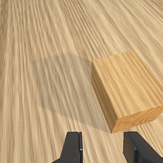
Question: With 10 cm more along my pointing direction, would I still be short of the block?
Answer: no

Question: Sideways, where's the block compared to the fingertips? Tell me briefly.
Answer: Something like 3.6 cm to the right.

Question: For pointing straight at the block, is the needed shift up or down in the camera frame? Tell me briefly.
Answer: Up, as the camera sees it.

